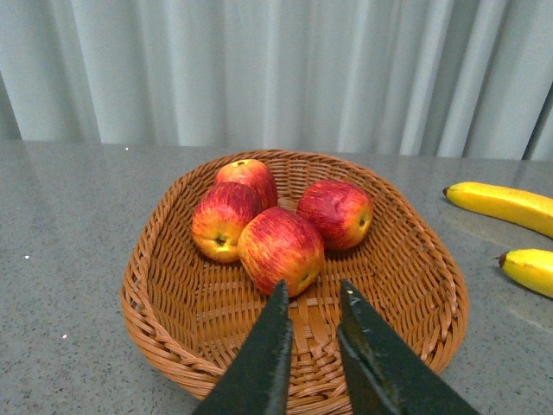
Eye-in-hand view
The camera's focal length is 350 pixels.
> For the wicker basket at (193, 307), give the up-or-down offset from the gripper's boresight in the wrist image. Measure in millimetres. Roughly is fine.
down 139 millimeters
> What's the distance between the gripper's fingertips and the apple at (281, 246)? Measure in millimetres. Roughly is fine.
about 158 millimeters
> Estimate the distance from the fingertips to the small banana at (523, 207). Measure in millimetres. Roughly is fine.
about 435 millimeters
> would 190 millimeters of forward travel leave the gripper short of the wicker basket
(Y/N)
N
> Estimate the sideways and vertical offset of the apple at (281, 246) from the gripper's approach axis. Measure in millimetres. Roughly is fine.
left 5 millimeters; down 82 millimeters
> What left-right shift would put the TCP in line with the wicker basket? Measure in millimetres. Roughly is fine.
left 77 millimeters
